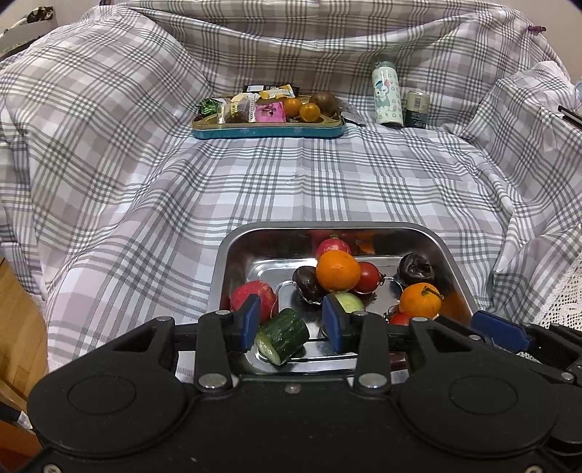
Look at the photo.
I want to know how far the steel tray at [327, 228] is from the camera. Report lengths in cm.
=> roughly 29.5 cm
Please report the distance between the lens and point [262, 237]. Report lengths in cm.
=> roughly 29.2 cm
How much is the distance from point [112, 245] to the steel tray at [327, 228]? Report lengths in cm.
=> roughly 21.9 cm
Assess if point [112, 245] is at a larger distance from the camera than point [367, 294]. (Y/N)
=> N
Depth reading at the patterned bottle at [387, 93]? Report lengths in cm.
=> roughly 52.6 cm
